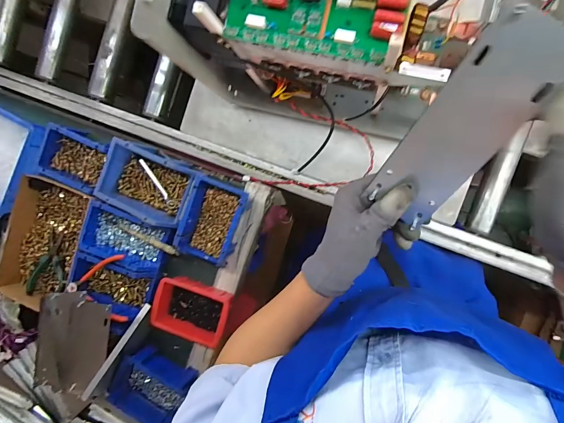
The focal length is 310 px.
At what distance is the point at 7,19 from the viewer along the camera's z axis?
2.617ft

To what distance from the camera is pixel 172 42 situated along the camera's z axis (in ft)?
1.39

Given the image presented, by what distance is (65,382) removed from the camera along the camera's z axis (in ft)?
2.10

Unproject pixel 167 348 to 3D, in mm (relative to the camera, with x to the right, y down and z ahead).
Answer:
(-235, 284, 690)

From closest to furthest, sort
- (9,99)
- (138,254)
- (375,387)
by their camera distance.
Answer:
(375,387) → (138,254) → (9,99)

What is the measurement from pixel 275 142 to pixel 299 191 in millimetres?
113

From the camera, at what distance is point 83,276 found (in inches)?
25.18

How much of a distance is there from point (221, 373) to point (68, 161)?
22.67 inches

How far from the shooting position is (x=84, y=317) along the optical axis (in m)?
0.61

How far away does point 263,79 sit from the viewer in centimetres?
56.1

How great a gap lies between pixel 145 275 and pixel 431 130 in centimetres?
60.1

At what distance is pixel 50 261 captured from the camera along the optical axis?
2.361 feet

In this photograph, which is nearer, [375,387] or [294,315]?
[375,387]

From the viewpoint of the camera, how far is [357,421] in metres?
0.21

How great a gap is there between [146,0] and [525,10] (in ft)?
1.22

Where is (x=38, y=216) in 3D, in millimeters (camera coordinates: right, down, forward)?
(-528, 7, 729)

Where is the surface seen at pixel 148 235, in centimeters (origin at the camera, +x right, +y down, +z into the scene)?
(-26.6, 4.7, 65.6)

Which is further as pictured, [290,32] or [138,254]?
[138,254]

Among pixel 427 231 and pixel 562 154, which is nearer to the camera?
pixel 562 154

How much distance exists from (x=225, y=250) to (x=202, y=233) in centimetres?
8.9

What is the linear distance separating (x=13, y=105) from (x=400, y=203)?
87.3 centimetres

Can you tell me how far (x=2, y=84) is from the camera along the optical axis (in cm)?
77.4

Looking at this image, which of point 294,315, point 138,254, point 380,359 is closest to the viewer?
point 380,359
